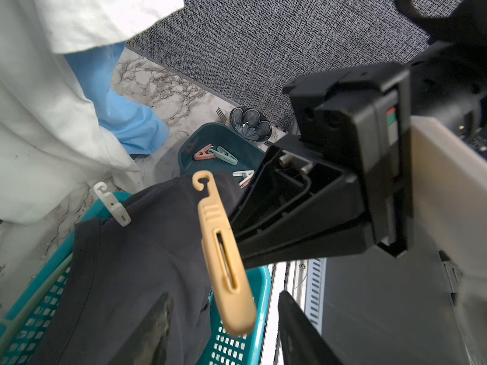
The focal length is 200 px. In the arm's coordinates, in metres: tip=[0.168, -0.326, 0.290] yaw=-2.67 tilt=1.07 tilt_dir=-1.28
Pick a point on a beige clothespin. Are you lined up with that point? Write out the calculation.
Beige clothespin: at (221, 252)
Spot straight below the gripper: (221, 301)
Offset right in the image ≈ -0.006 m
Offset up in the image ≈ 0.014 m
Image right, in the arm's axes = (cos(yaw), sin(yaw)) = (cos(-2.67), sin(-2.67)) = (-0.891, -0.454)
Image up, in the arm's axes = (-sin(yaw), cos(yaw)) = (0.454, -0.891)
Move = offset right * image right + offset up * image up = -0.006 * (-0.891, -0.454) + 0.014 * (0.454, -0.891) = (0.012, -0.010) m
New position = tip + move = (0.168, -0.326) + (0.012, -0.010) = (0.180, -0.336) m
Distance to move = sqrt(0.012^2 + (-0.010)^2) = 0.016 m
Lined up (within 0.02 m)? 0.016 < 0.02, so yes
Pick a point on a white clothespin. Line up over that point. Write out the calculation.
White clothespin: at (112, 204)
Spot straight below the gripper: (221, 301)
Offset right in the image ≈ -0.090 m
Offset up in the image ≈ 0.104 m
Image right, in the arm's axes = (cos(yaw), sin(yaw)) = (cos(-2.67), sin(-2.67)) = (-0.891, -0.454)
Image up, in the arm's axes = (-sin(yaw), cos(yaw)) = (0.454, -0.891)
Move = offset right * image right + offset up * image up = -0.090 * (-0.891, -0.454) + 0.104 * (0.454, -0.891) = (0.127, -0.052) m
New position = tip + move = (0.168, -0.326) + (0.127, -0.052) = (0.295, -0.378) m
Distance to move = sqrt(0.127^2 + (-0.052)^2) = 0.137 m
Lined up before moving (within 0.02 m)? 0.137 >= 0.02, so no
